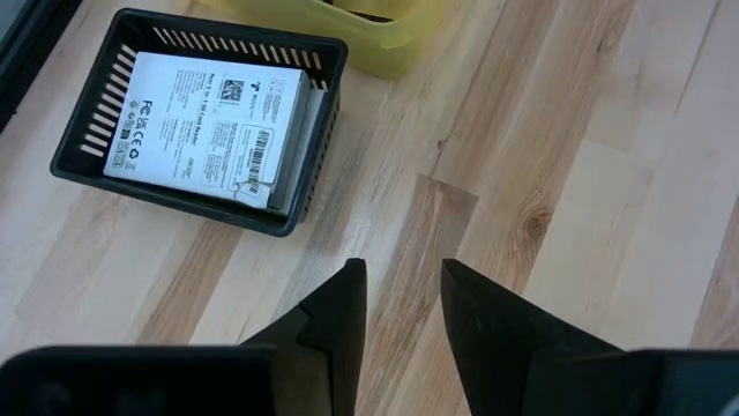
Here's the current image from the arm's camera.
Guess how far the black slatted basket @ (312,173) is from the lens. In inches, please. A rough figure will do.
8
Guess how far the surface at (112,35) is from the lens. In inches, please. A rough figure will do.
9
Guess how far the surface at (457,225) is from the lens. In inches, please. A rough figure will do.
9
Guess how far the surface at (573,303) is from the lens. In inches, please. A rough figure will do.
8
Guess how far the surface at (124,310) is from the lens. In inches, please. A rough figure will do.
10
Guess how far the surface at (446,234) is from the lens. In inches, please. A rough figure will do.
9
